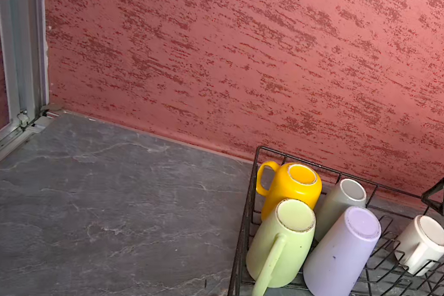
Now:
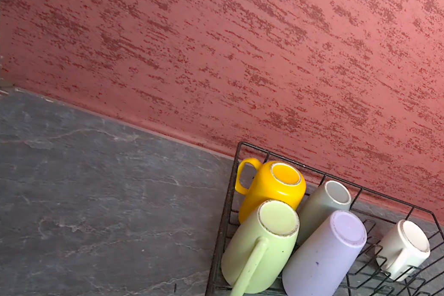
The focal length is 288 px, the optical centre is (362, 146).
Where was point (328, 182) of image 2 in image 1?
[343, 181]
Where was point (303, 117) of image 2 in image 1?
[318, 120]
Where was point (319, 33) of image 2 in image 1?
[327, 38]
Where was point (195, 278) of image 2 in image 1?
[223, 274]
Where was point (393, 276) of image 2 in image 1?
[412, 270]
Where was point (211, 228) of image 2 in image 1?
[237, 228]
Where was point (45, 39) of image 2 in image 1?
[86, 65]
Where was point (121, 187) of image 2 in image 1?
[155, 193]
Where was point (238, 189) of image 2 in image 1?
[259, 191]
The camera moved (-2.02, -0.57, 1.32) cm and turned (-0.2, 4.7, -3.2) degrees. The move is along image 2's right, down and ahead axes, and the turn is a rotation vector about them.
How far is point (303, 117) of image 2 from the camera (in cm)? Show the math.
Match in image 1: (318, 120)
Lens distortion: small
Corrected for the turn = (318, 120) rotated by (0.2, -4.7, 3.2) degrees = (295, 115)
Parallax in x = 295 − 303 = -8 px, too small to triangulate
Depth ≈ 59.5 cm
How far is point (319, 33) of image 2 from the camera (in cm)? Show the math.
Match in image 1: (327, 38)
Lens distortion: small, but non-square pixels can throw off triangulation
Depth ≈ 50.3 cm
